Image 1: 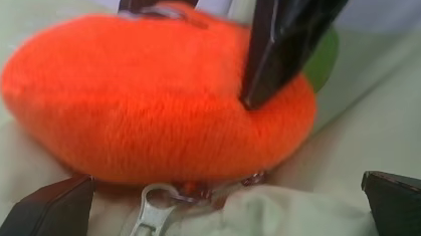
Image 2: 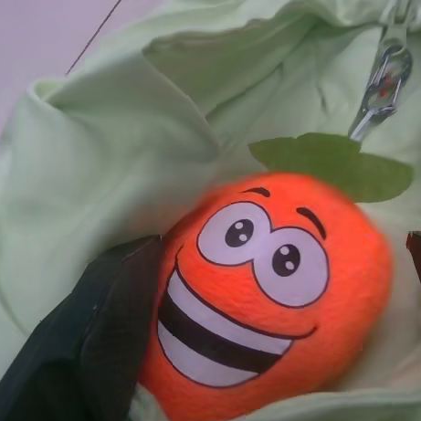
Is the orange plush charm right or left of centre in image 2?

right

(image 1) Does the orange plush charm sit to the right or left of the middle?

left

